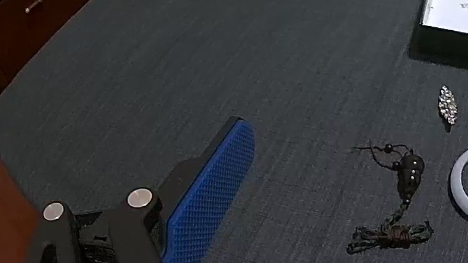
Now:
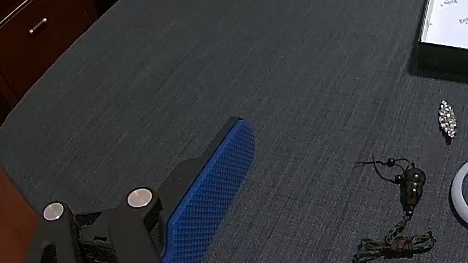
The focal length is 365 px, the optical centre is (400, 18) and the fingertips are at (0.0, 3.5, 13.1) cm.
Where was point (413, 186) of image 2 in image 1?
[411, 173]
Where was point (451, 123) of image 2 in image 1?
[451, 109]
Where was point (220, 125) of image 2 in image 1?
[218, 121]
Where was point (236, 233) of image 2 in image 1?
[230, 221]
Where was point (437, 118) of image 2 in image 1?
[437, 104]
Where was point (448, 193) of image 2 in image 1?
[446, 182]
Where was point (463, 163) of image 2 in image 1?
[463, 151]
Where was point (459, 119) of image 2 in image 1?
[460, 106]
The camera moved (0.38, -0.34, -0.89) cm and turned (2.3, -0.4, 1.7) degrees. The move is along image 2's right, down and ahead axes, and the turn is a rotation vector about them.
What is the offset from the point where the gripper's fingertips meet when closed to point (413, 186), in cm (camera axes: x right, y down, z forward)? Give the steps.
Match in image 1: (411, 173)
Lens distortion: too large to triangulate
Depth by eye ≈ 25.0 cm
Right of the camera ≈ 0.9 cm
Down from the camera ≈ 12.5 cm
Offset = (right, down, depth) − fingertips = (0.9, 12.5, 25.0) − (0.0, 3.5, 13.1) = (0.9, 9.0, 11.9) cm
If I closed now, would that point be between the fingertips? no
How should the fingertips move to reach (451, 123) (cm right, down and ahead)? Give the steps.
Match in image 1: (451, 109)
Lens distortion: small
Corrected for the turn = (451, 109) rotated by (-2.3, 0.4, -1.7) degrees = (457, 123)
Disparity in x = 457 − 451 = 6 px, too small to triangulate
Depth by eye ≈ 30.5 cm
Right of the camera ≈ 4.4 cm
Down from the camera ≈ 9.1 cm
Offset = (right, down, depth) − fingertips = (4.4, 9.1, 30.5) − (0.0, 3.5, 13.1) = (4.4, 5.6, 17.4) cm
If I closed now, would that point be between the fingertips? no
